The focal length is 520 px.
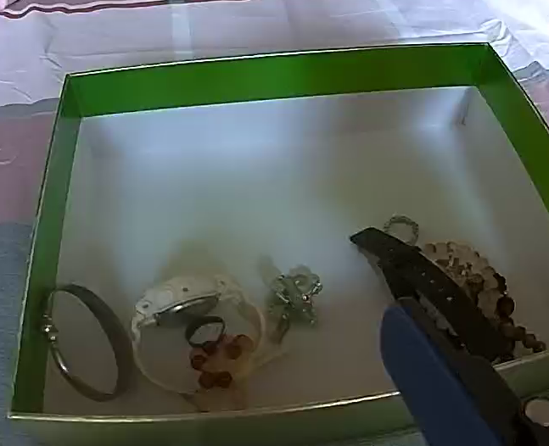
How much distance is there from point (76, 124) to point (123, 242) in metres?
0.080

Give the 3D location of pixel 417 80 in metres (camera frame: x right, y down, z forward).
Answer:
(0.098, -0.091, 0.334)

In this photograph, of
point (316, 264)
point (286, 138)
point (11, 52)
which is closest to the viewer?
point (316, 264)

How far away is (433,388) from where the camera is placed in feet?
0.298

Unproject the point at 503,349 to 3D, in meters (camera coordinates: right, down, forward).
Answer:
(0.113, 0.063, 0.232)

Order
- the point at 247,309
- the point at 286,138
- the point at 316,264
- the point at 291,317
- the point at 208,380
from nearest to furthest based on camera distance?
the point at 208,380 → the point at 247,309 → the point at 291,317 → the point at 316,264 → the point at 286,138

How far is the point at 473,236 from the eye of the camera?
31.8 centimetres

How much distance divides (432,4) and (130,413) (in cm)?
46.5

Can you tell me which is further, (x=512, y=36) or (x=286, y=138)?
(x=512, y=36)

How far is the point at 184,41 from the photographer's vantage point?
0.440 metres

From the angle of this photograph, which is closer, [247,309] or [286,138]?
[247,309]

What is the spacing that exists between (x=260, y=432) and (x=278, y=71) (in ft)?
0.680

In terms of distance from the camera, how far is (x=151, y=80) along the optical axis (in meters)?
0.301

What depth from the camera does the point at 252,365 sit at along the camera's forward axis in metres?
0.247

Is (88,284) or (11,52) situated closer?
(88,284)

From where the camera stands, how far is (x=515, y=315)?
0.925 feet

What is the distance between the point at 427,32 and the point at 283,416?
396mm

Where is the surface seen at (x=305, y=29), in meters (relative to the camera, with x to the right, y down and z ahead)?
(0.032, -0.176, 0.458)

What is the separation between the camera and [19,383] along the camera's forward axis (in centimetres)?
18.1

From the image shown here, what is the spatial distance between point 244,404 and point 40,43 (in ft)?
1.238

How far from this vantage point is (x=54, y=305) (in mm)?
240

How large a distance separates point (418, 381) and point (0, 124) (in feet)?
1.242

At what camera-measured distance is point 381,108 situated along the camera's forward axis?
347 millimetres
